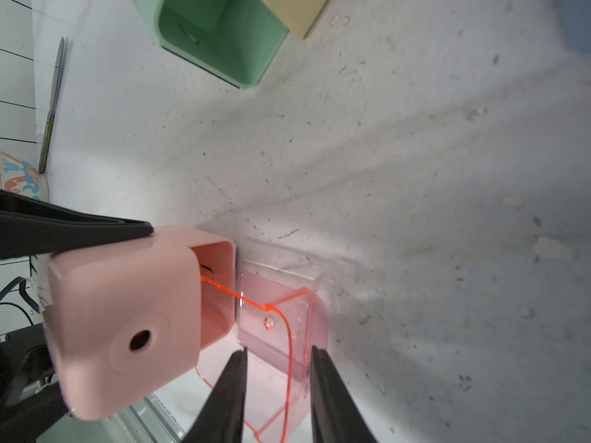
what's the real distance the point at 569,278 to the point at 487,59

Roughly 0.063 meters.

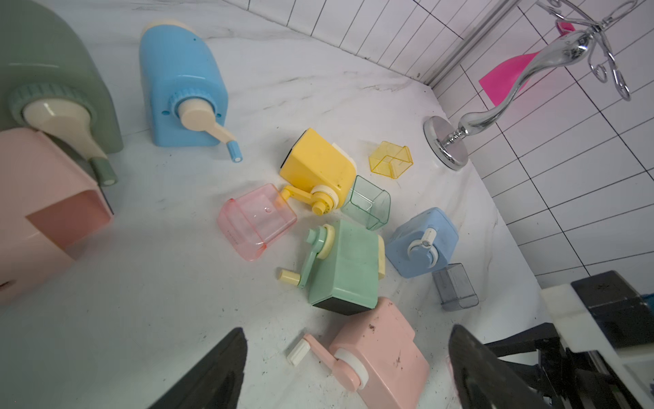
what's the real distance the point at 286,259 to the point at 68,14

Roughly 0.308 meters.

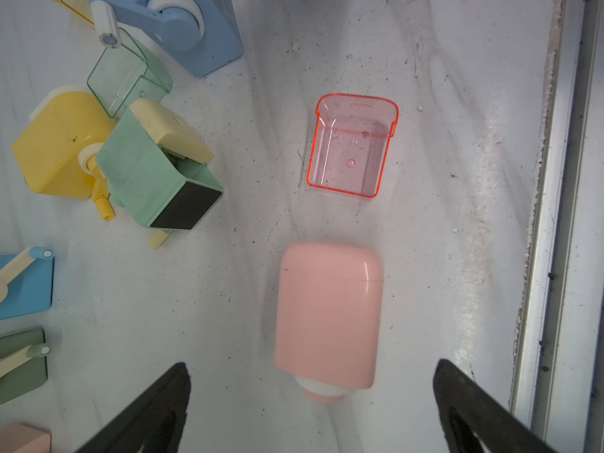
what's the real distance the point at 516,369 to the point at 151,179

Roughly 0.270 meters.

